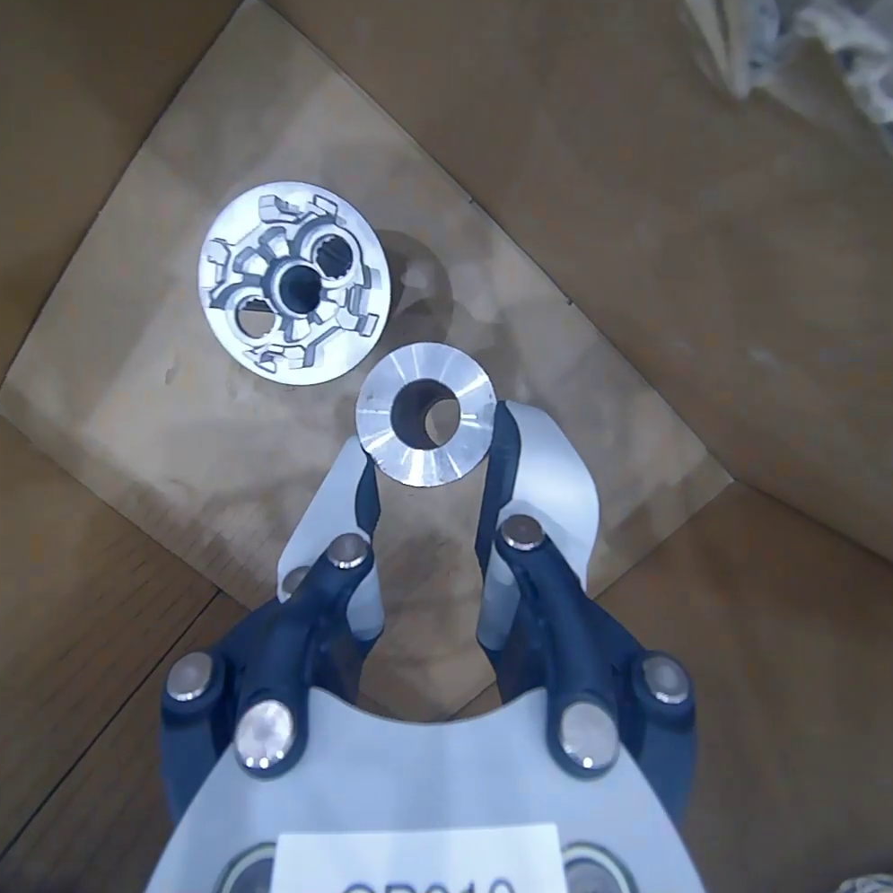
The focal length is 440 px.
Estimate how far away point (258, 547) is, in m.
0.216
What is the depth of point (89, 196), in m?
0.164
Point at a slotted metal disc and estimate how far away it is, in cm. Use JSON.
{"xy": [291, 302], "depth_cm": 13.2}
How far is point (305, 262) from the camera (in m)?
0.128
